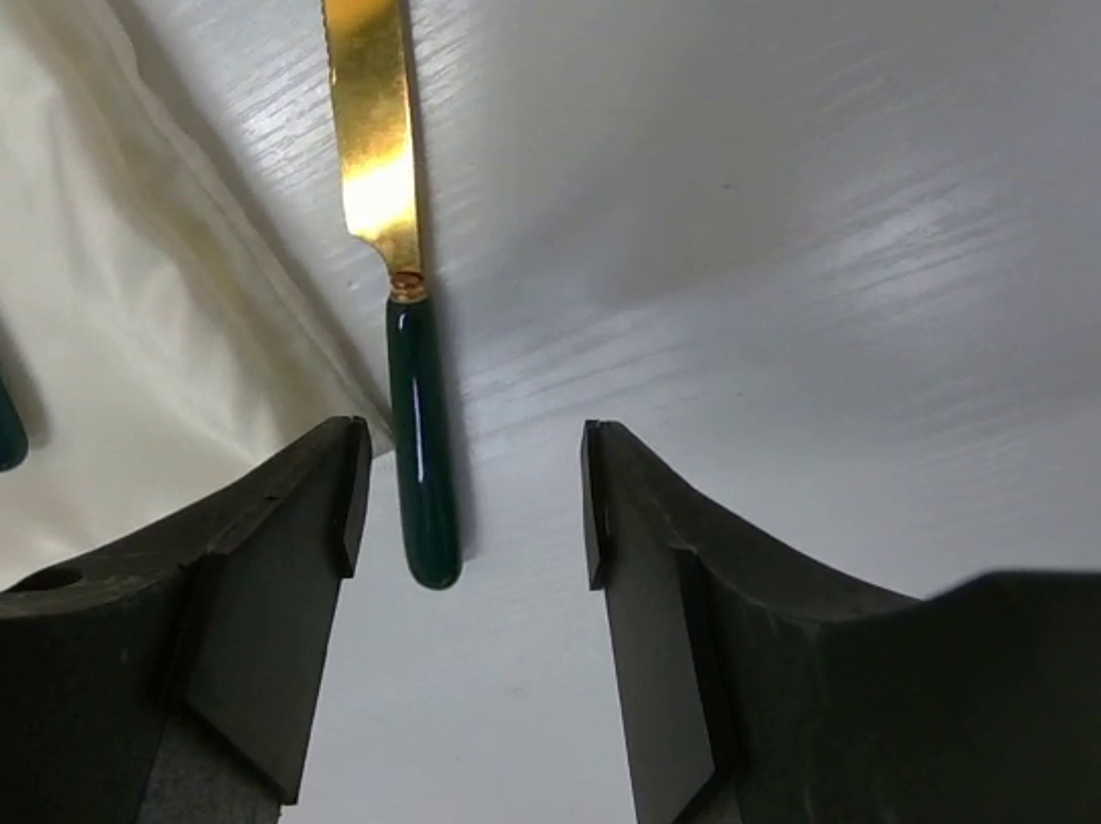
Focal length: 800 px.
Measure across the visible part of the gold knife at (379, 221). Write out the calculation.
Physical span ≈ 1.5 cm
Edges: (349, 225), (417, 217)
Span in pixels = √((417 - 349)² + (225 - 217)²) = 68 px
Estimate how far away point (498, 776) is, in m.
0.251
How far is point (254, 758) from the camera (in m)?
0.092
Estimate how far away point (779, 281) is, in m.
0.163
